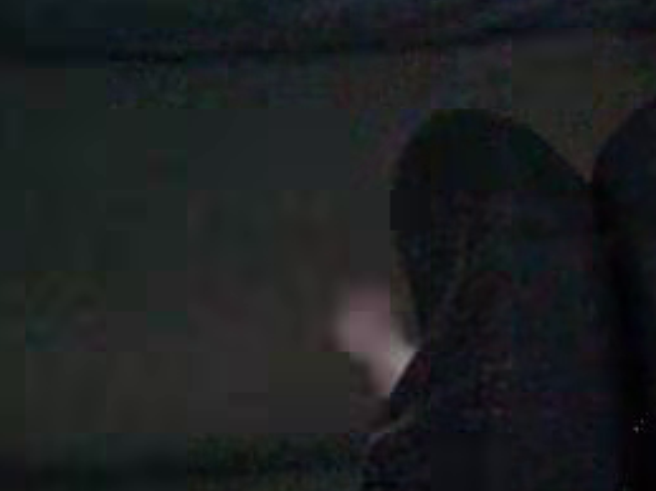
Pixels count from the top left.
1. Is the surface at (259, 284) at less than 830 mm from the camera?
Yes
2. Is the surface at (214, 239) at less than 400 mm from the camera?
No
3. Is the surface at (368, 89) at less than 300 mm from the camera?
No
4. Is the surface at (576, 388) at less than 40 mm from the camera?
No
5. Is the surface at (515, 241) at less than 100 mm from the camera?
Yes
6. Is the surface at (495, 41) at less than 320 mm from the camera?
No
